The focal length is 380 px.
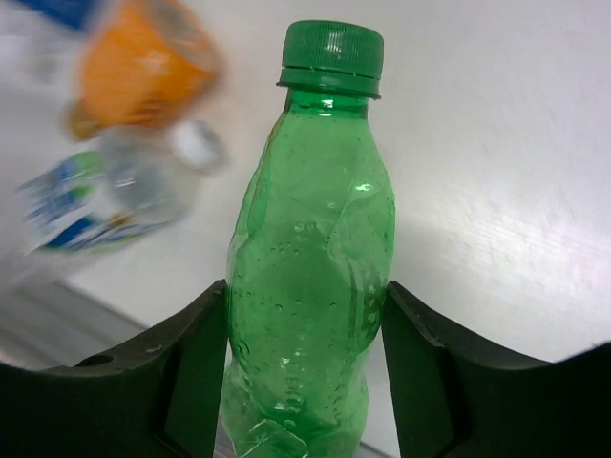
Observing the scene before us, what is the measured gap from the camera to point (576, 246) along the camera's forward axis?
20.6 cm

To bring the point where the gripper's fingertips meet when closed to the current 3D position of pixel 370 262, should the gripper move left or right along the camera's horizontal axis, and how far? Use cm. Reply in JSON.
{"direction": "right", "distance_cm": 2.0}

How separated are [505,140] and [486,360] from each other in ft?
0.61

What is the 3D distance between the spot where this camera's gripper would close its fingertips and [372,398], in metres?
0.12

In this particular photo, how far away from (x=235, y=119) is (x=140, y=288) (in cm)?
14.8

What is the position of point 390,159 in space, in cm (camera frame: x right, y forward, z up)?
(5.1, 23.7, 4.5)

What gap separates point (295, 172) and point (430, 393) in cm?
6.6

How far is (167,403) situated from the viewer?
80 millimetres

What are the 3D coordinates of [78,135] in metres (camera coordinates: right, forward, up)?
(-0.166, 0.267, 0.069)

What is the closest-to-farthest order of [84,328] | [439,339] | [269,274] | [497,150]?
[439,339] → [269,274] → [497,150] → [84,328]

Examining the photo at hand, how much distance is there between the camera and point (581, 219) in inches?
8.09

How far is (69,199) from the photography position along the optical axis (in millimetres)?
231

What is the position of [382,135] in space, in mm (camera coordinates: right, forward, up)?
(46, 240, 61)

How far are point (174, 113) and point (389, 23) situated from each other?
0.16 m

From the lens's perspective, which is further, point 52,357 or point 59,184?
point 52,357

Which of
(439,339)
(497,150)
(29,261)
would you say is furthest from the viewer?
(29,261)

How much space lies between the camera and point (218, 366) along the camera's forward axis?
122 millimetres

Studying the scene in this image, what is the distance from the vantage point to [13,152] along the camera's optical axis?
1.102 feet

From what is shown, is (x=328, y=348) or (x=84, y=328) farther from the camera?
(x=84, y=328)

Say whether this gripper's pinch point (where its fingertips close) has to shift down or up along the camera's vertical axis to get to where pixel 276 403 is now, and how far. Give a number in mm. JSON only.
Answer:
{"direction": "down", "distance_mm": 31}

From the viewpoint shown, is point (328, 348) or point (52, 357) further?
point (52, 357)

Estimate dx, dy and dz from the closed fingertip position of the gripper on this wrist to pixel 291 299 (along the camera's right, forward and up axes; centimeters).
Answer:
(-0.3, -3.8, 0.3)

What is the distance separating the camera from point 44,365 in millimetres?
316

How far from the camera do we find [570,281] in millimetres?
206

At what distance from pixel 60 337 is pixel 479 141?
354 millimetres

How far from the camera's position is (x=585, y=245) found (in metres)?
0.20

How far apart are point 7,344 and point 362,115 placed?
0.38 m
